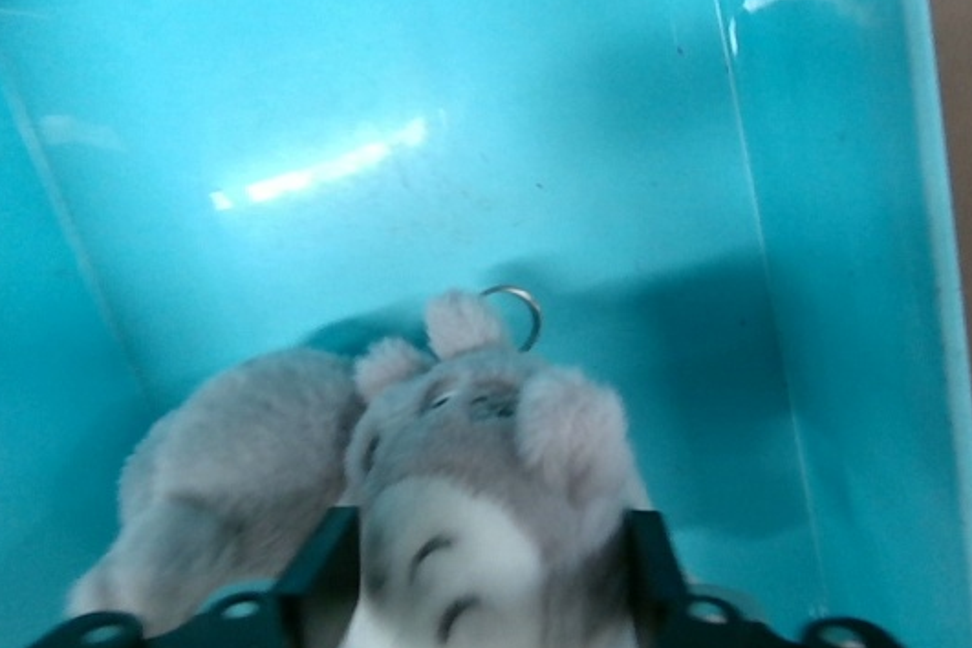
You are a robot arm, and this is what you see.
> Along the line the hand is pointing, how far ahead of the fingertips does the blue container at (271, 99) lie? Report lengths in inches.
Approx. 2.7 inches.
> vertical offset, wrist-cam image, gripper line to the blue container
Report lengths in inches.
4.7 inches up.
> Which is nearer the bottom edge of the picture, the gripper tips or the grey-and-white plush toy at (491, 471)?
The gripper tips.
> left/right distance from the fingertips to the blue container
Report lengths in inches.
2.9 inches to the left.
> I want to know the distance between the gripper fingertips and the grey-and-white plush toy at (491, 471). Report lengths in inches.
Approx. 1.3 inches.
